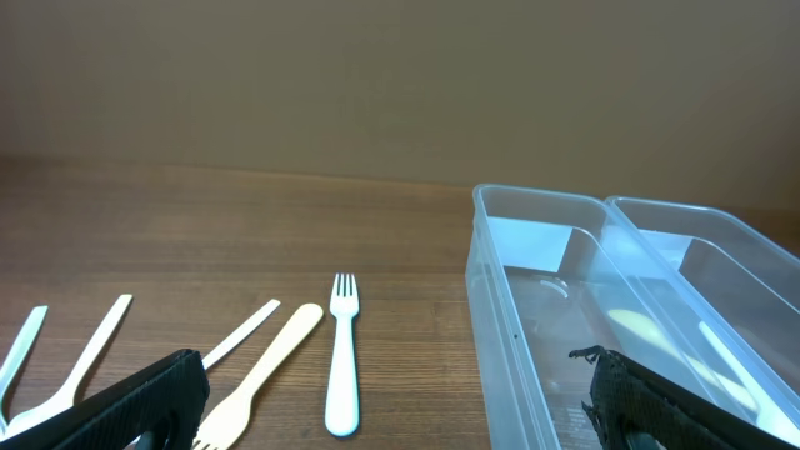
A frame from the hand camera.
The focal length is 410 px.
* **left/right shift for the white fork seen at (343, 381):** left: 42 millimetres
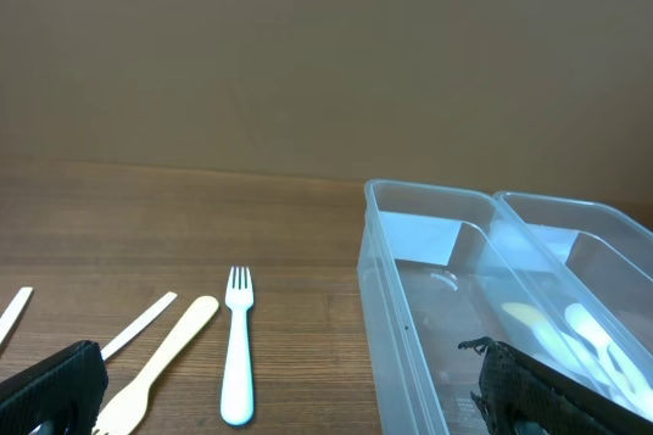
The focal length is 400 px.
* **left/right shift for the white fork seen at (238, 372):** left: 42 millimetres
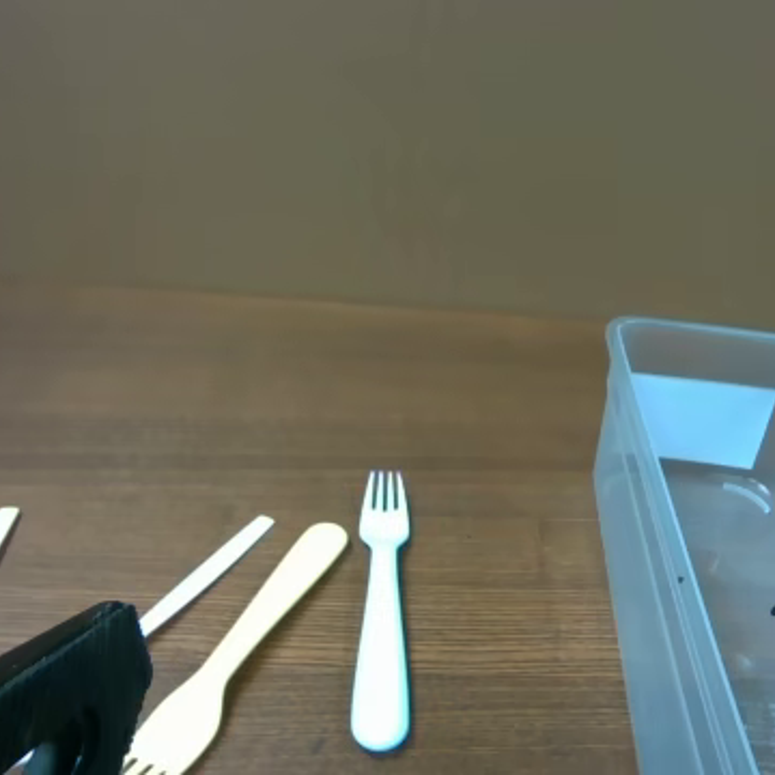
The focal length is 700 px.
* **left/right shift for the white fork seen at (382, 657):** left: 42 millimetres
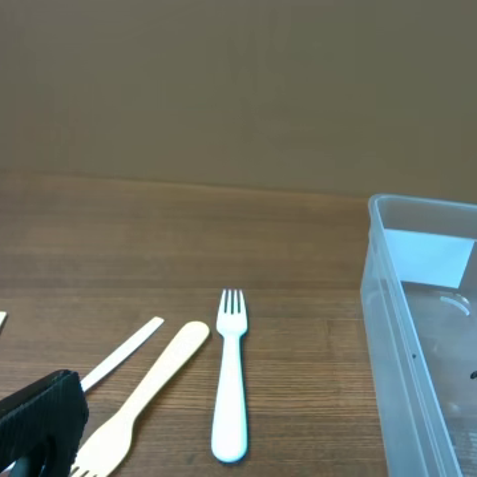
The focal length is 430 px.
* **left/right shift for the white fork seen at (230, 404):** left: 42 millimetres
